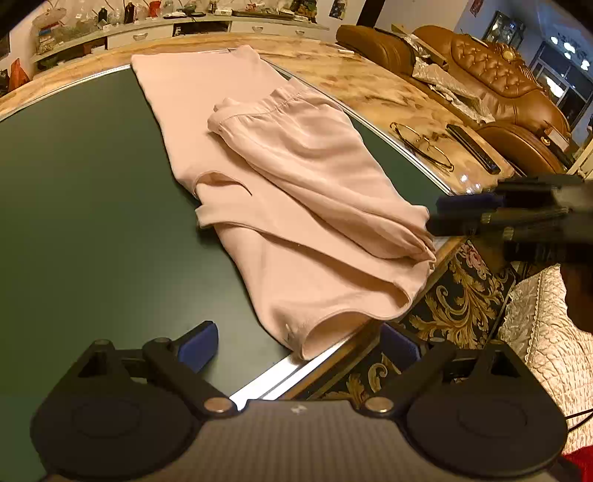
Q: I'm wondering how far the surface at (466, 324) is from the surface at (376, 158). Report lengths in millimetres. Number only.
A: 810
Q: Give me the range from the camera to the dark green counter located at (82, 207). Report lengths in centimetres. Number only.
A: 18.4
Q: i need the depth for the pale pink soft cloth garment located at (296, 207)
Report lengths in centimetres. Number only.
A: 22.6
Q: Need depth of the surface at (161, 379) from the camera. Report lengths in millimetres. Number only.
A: 75
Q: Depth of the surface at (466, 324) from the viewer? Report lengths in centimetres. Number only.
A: 85.6
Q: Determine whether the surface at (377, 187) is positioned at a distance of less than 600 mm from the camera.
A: Yes.
